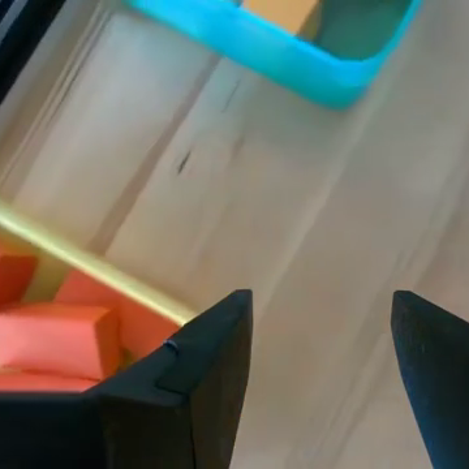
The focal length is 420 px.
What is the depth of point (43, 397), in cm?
3.6
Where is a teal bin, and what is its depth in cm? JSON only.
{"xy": [330, 78], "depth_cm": 17.9}
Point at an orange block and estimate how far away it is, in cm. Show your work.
Pixel: (51, 338)
Endpoints: (51, 373), (55, 304)
Span in the image = sqrt((55 - 51)^2 + (373 - 304)^2) = 69 px
Actual span: about 3.1 cm
Distance from the camera = focal length * actual span / span in the image = 420 * 3.1 / 69 = 18.9 cm
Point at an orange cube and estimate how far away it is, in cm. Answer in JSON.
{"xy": [5, 379], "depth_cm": 19.5}
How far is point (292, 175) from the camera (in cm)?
22.3
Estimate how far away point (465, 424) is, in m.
0.07
